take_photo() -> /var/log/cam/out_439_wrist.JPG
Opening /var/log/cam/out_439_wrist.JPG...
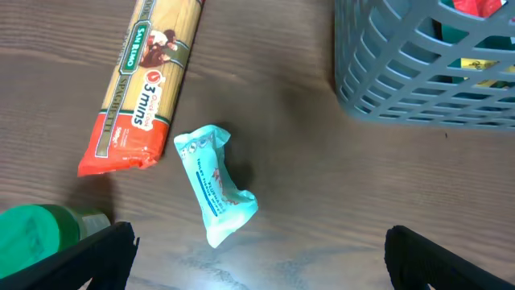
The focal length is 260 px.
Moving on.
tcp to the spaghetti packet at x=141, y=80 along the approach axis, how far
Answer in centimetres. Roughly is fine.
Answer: about 24 cm
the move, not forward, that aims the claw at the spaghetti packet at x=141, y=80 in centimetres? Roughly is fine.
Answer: left: 14 cm, then up: 0 cm
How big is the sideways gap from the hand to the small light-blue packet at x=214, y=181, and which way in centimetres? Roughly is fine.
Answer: left: 4 cm
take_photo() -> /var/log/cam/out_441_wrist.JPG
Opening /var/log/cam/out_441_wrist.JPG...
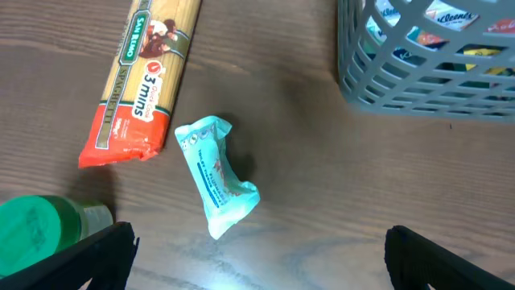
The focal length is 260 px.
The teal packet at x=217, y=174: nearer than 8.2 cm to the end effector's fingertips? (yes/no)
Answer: no
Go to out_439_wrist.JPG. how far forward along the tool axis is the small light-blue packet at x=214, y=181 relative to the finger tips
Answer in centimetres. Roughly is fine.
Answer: about 14 cm
